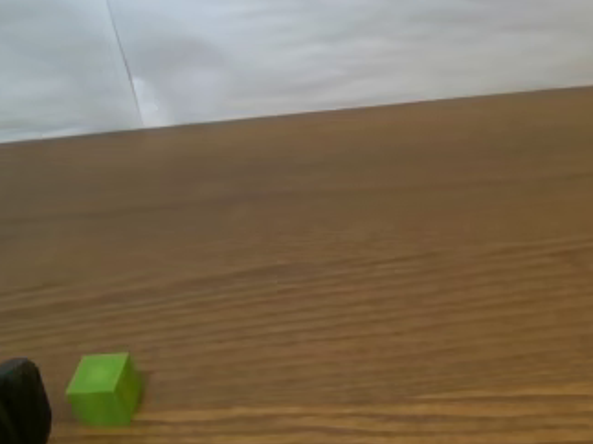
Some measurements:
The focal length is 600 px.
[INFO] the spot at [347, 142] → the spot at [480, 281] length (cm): 23.4
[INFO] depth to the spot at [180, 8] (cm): 59.7
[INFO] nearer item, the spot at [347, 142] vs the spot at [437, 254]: spot at [437, 254]
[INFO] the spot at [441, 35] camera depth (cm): 59.1
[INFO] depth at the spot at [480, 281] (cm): 38.0
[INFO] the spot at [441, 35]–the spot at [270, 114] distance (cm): 19.6
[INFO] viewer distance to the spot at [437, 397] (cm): 30.9
